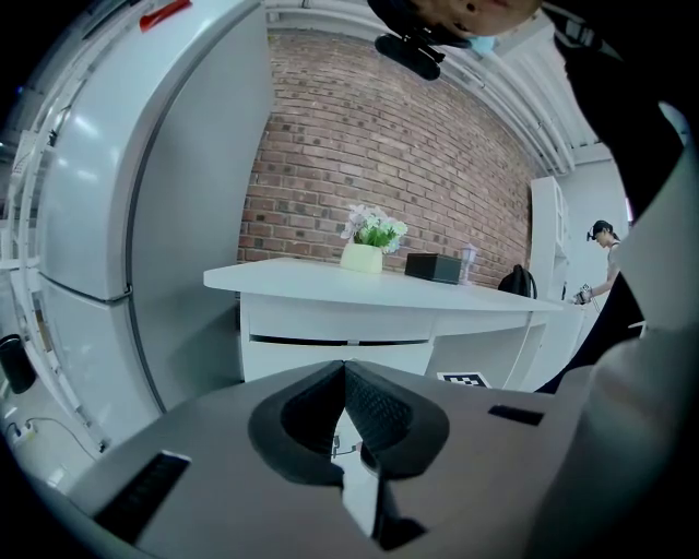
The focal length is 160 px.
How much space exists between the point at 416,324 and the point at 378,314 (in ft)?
0.26

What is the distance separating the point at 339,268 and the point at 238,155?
1.743 feet

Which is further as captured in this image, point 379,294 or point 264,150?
point 264,150

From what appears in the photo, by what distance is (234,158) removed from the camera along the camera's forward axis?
410mm

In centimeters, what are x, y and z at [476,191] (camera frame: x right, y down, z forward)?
(90.7, -63.3, 91.4)

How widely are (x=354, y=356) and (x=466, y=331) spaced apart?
26.8 centimetres

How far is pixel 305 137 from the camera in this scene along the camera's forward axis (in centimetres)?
63.8

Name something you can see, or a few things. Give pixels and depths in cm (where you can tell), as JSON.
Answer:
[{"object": "black box", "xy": [434, 269], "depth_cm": 53.3}, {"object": "brick wall", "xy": [370, 142], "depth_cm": 70.9}, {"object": "potted plant", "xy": [370, 235], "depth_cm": 44.0}, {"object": "desk", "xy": [362, 288]}, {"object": "grey fridge", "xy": [120, 195]}]

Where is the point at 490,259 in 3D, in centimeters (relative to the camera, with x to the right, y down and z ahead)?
(109.5, -16.9, 103.8)

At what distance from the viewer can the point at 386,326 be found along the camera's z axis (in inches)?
9.96

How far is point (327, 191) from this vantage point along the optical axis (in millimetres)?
710

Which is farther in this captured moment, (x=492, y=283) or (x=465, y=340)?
(x=492, y=283)

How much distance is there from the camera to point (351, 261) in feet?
1.54

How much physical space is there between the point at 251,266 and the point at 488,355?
92.1 cm

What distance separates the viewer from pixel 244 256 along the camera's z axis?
674 millimetres

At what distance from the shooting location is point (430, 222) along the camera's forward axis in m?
0.86

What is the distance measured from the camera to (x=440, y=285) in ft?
1.42

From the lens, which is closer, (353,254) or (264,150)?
(353,254)
